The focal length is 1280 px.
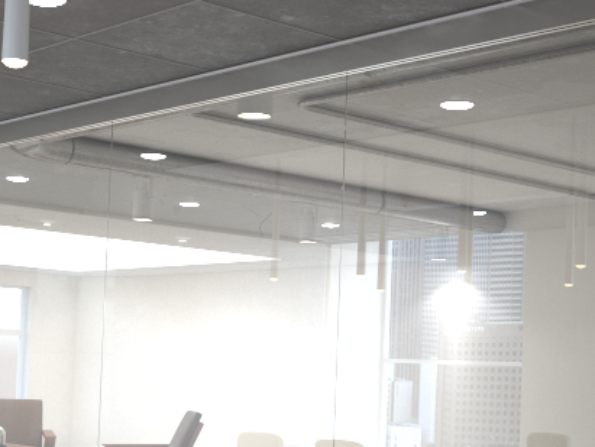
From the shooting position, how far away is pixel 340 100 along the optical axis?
21.4ft

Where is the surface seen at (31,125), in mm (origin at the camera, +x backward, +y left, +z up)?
(-8573, 1784, 659)

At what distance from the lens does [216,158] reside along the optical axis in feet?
23.6

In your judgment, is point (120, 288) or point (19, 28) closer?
point (19, 28)

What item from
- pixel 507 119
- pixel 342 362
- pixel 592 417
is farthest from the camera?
pixel 342 362

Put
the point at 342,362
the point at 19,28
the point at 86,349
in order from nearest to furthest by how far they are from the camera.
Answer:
the point at 19,28
the point at 342,362
the point at 86,349

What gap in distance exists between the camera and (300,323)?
21.5 feet

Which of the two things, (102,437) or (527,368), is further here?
(102,437)

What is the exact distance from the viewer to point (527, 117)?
5682 millimetres

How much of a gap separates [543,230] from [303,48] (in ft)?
5.82

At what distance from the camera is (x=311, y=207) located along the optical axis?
659 centimetres

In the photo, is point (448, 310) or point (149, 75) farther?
point (149, 75)

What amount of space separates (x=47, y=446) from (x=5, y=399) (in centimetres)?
61

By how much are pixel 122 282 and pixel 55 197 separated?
3.17 feet

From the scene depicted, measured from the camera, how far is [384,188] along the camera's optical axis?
20.5ft

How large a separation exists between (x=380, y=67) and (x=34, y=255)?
3.15 meters

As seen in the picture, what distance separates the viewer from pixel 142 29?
21.0 feet

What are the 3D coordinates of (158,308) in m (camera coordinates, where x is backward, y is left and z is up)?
(-7.42, 0.81, -0.50)

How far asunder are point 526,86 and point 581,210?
64 cm

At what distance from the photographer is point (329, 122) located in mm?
6565

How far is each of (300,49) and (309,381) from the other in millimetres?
1704

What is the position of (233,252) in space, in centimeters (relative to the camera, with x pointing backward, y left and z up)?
(-699, 35, -16)

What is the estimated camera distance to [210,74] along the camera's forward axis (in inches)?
286
